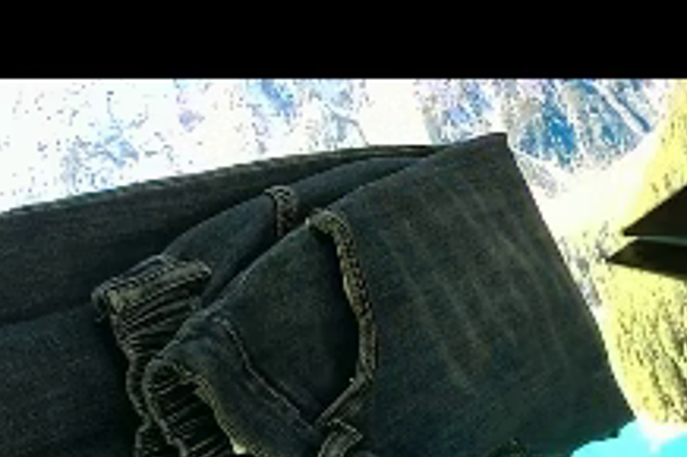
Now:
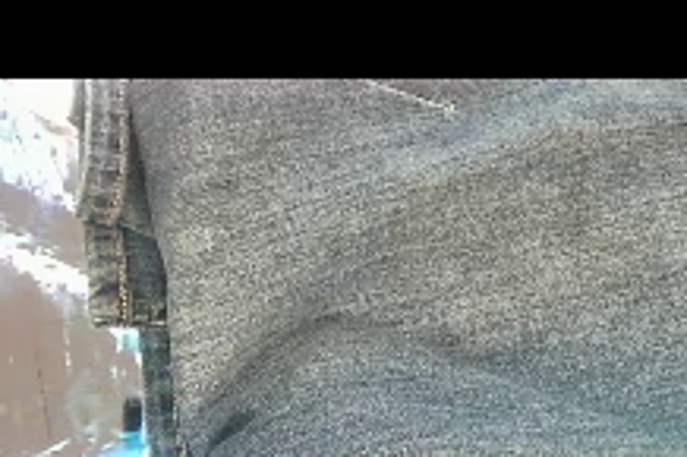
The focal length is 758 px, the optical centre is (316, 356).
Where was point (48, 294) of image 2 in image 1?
out of view
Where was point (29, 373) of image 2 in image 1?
out of view
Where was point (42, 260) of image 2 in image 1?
out of view
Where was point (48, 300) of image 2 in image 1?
out of view
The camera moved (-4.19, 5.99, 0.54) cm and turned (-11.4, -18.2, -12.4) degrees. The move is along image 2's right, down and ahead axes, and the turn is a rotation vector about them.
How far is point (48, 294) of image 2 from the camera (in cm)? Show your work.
Same point in image 1: out of view, so can't triangulate
Depth ≈ 36.8 cm
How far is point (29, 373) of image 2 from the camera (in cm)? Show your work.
Same point in image 1: out of view, so can't triangulate
Depth ≈ 36.7 cm
